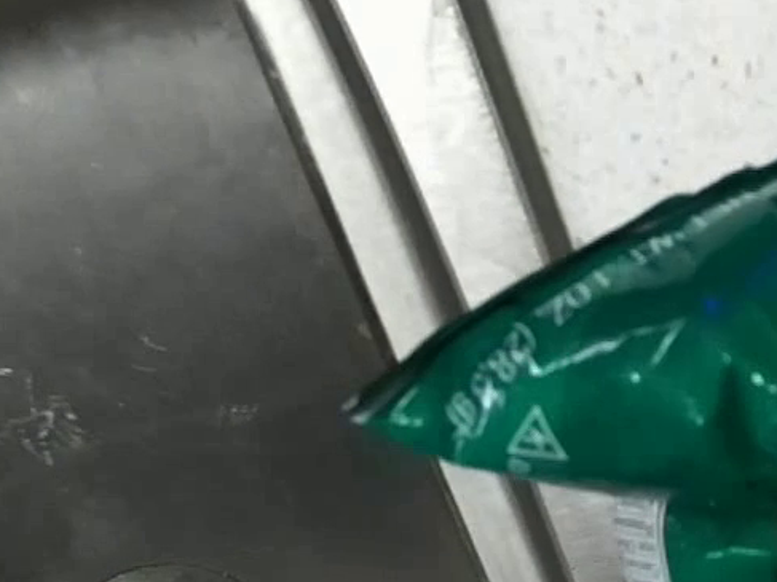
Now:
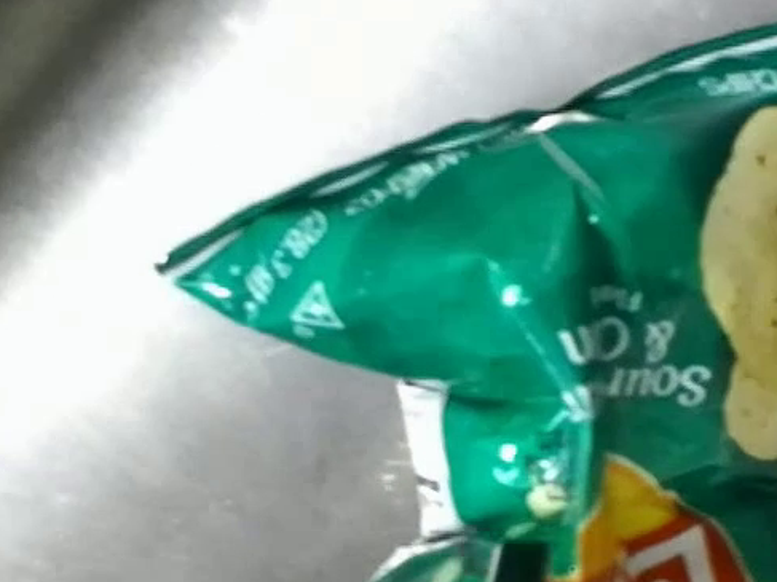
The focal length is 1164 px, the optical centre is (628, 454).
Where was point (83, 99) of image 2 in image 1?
out of view
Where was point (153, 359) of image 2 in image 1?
out of view
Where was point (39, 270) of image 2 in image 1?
out of view
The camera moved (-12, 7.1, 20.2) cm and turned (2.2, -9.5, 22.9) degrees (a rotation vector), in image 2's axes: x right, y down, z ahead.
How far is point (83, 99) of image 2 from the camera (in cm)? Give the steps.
Same point in image 1: out of view, so can't triangulate
Depth ~ 23.1 cm
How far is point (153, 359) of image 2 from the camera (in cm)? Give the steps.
Same point in image 1: out of view, so can't triangulate
Depth ~ 25.3 cm
